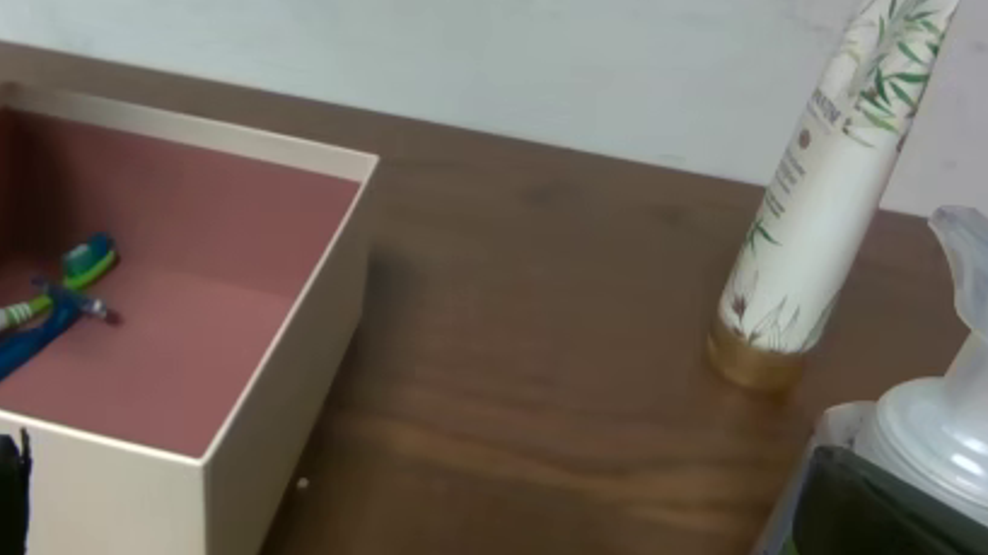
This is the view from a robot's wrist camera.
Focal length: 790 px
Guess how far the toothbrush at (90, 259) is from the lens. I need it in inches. 15.2
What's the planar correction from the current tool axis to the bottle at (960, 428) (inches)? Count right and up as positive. 5.1, -2.0
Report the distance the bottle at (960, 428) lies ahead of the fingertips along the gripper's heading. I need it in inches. 3.0
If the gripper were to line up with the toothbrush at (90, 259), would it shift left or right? left
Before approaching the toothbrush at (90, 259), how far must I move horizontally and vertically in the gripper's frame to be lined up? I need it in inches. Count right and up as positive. -6.3, -4.2
